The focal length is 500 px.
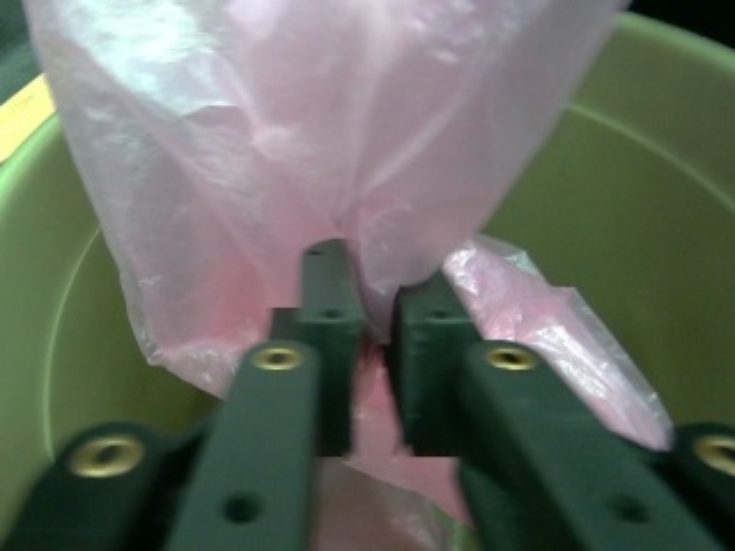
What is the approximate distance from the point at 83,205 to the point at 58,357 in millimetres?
43

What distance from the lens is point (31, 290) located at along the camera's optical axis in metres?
0.115

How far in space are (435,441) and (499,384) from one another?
0.022 meters

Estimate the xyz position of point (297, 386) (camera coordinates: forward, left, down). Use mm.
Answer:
(65, 9, 15)

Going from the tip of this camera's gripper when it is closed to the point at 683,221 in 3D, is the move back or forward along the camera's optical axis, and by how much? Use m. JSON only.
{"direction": "forward", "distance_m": 0.054}

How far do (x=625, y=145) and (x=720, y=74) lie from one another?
32 millimetres

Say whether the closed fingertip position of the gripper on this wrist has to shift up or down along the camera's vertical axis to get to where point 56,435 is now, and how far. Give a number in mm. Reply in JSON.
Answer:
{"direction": "down", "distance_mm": 27}

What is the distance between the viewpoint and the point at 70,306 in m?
0.128

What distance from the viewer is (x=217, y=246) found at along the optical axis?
0.381 ft

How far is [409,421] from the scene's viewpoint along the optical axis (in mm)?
85

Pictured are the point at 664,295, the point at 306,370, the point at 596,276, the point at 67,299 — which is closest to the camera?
the point at 306,370

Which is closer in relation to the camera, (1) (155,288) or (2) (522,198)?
(1) (155,288)

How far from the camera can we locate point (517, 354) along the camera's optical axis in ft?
0.249

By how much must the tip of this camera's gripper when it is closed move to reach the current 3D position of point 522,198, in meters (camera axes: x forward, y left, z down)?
(0.091, -0.062, -0.038)

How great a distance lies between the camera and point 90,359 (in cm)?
12.8

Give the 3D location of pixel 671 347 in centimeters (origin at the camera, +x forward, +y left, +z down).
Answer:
(17.8, -10.3, 2.5)

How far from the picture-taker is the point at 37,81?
0.469 metres

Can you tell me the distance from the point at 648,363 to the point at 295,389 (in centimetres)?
16.6

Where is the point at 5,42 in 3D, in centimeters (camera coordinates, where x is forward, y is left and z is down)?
(166.0, 129.1, -83.3)

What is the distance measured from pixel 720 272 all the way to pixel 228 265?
14.6 centimetres

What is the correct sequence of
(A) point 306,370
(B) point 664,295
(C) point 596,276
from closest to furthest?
(A) point 306,370 < (B) point 664,295 < (C) point 596,276

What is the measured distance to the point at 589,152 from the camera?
0.602ft

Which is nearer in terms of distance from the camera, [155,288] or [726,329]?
[155,288]

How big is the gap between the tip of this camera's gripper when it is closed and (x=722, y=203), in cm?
11.7

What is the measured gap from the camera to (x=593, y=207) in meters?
0.190

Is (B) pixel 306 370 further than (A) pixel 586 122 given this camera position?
No

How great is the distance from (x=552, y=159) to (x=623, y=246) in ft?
0.133
